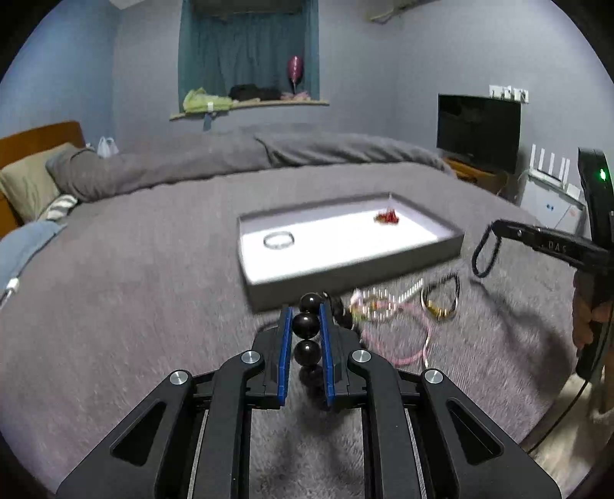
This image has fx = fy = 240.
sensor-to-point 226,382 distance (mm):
61
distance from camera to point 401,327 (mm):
200
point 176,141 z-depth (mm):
1082
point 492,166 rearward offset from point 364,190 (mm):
490
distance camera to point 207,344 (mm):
188
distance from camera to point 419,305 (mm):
222
